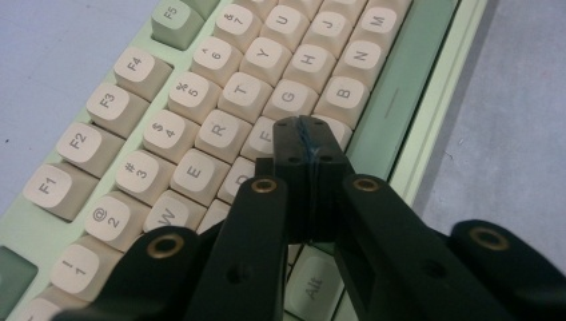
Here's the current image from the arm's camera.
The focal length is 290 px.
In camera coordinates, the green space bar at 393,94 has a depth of 110 millimetres.
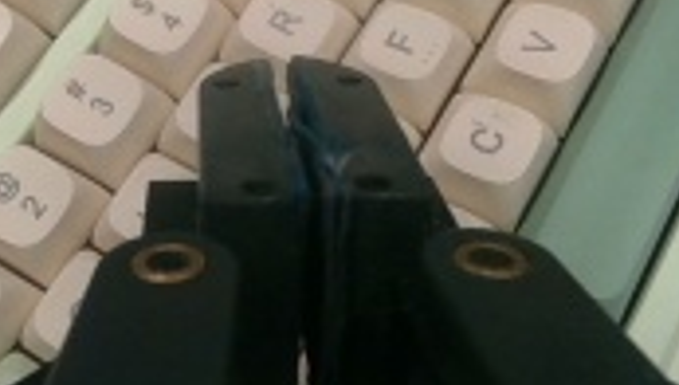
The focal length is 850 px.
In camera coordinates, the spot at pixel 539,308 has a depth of 74 millimetres.
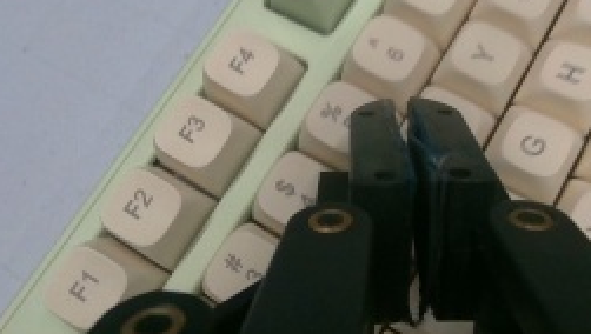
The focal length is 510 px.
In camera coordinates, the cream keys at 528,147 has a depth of 100 millimetres.
